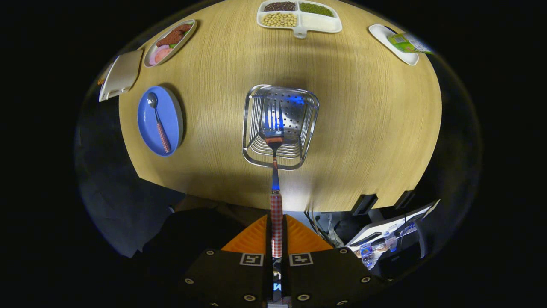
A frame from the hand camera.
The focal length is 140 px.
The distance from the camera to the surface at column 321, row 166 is 261 mm.
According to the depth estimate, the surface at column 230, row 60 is 178 mm from the camera.
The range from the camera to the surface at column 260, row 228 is 112 mm.
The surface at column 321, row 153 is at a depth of 248 mm.
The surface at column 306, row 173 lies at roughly 275 mm from the camera.
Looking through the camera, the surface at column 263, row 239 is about 94 mm away.
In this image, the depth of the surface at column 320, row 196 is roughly 301 mm.
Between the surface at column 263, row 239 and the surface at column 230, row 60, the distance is 294 mm.
